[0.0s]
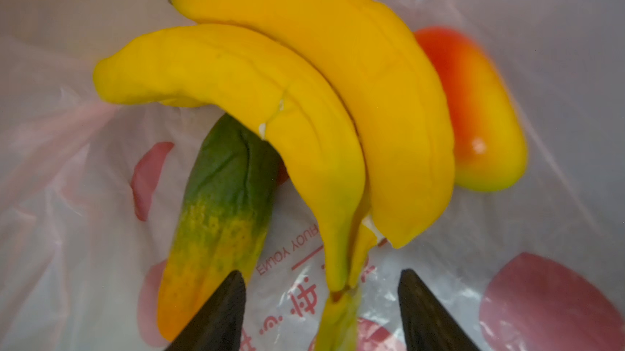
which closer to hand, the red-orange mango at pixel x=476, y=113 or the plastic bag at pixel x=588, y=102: The red-orange mango.
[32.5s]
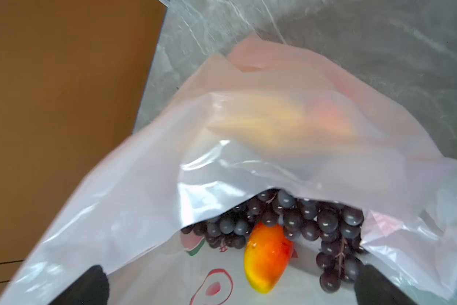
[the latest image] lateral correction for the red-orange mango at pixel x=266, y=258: Right.
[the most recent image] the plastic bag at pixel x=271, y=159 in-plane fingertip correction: Right 0.9 in, up 0.6 in.
